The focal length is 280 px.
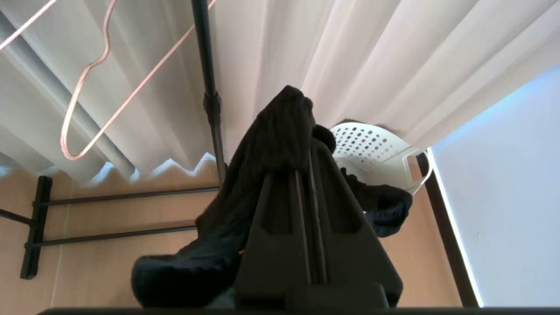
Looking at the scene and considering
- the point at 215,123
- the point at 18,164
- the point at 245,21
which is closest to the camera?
the point at 215,123

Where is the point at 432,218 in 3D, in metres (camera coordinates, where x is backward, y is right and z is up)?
(-1.405, 0.774, -0.307)

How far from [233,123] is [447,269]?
1189 mm

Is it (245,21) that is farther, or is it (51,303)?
(51,303)

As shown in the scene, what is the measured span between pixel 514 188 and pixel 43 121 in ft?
5.209

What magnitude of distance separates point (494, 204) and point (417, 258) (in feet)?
1.358

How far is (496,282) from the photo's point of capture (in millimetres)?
1089

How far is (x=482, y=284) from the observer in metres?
1.156

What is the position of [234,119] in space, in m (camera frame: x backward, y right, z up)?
(-0.994, -0.154, 0.134)

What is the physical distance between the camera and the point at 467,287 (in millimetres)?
1220

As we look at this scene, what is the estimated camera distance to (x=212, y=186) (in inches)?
49.92

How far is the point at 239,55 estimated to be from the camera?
725 mm

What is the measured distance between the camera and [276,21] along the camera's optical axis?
62.3 cm

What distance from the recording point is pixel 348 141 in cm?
125.3

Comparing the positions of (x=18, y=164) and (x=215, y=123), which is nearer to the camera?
(x=215, y=123)

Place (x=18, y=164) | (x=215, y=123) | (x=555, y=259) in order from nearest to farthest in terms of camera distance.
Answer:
(x=215, y=123) < (x=555, y=259) < (x=18, y=164)

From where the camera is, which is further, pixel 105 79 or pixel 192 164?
pixel 192 164

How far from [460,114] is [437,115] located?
103 mm

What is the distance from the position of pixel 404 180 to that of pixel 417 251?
42.7 centimetres

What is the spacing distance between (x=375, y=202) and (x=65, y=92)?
1037 millimetres

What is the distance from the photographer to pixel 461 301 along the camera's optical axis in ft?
4.126

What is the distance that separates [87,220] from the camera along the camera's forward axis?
44.85 inches

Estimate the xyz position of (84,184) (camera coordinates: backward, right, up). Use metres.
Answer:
(-1.199, -0.838, -0.116)
